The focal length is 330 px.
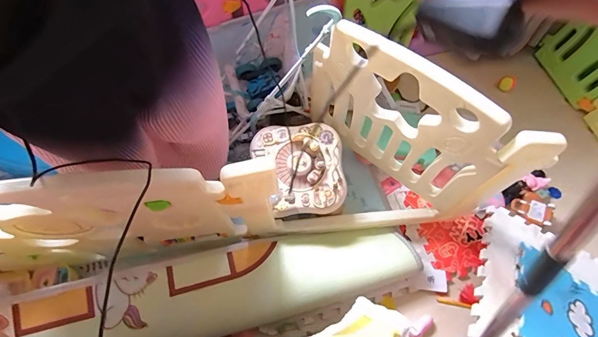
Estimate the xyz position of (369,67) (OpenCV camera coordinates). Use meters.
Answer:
(0.173, -0.247, 0.817)

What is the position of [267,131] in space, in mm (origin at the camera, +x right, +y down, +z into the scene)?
(-103, -121, 1078)

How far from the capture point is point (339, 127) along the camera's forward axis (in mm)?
1159

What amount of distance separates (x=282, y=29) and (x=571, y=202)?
1.414 metres

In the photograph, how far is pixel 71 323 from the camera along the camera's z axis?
850mm

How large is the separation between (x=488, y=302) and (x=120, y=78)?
107.3cm

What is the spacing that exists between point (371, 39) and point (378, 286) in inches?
28.22

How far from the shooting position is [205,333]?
3.016ft

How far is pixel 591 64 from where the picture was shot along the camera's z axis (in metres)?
1.417

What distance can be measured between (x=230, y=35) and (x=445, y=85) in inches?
29.59

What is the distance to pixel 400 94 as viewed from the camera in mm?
1478

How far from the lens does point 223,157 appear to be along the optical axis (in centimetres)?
96.9

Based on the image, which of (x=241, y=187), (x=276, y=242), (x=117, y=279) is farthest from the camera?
(x=276, y=242)

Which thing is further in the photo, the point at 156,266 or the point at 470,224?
the point at 470,224

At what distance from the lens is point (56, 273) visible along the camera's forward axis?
1.067 metres

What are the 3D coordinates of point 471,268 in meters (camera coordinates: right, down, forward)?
(0.595, 0.343, 1.146)

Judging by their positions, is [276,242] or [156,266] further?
[276,242]

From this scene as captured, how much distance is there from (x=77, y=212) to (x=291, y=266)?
0.571 meters

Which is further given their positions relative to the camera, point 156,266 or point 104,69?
point 156,266

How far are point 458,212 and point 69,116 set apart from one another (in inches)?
40.59

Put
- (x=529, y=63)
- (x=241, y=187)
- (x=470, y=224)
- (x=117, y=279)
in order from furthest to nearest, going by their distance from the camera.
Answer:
1. (x=529, y=63)
2. (x=470, y=224)
3. (x=117, y=279)
4. (x=241, y=187)

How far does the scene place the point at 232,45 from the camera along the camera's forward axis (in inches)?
45.06

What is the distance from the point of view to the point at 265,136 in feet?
3.496
